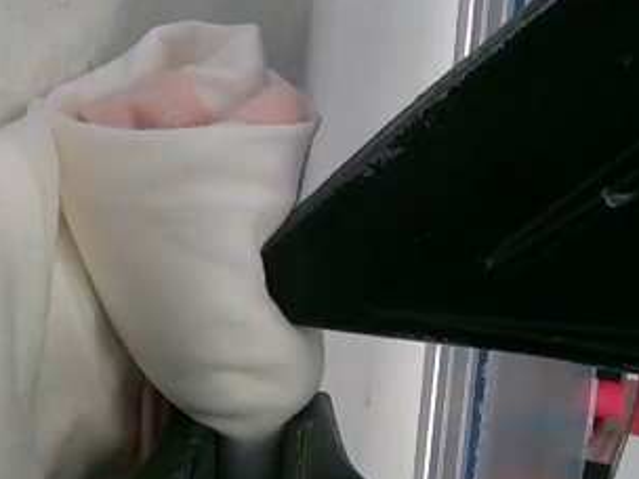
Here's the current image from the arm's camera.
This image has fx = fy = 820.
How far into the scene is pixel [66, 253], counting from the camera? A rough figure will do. 11 cm
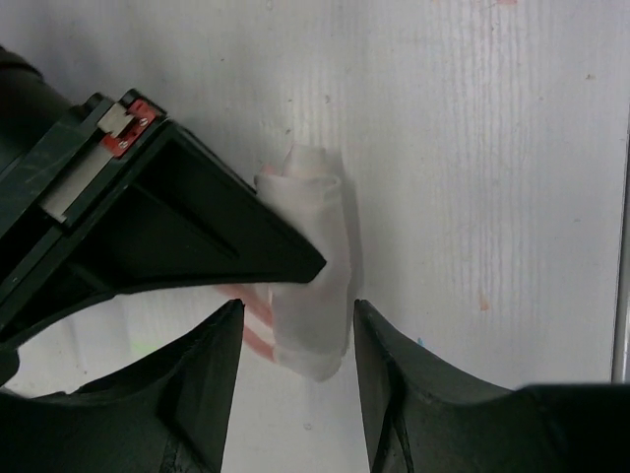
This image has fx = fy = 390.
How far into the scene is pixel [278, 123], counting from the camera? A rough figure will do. 18 cm
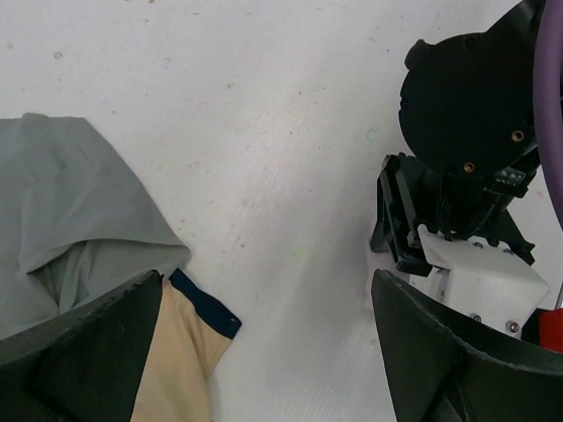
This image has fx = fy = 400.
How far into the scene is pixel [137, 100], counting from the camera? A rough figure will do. 38 cm
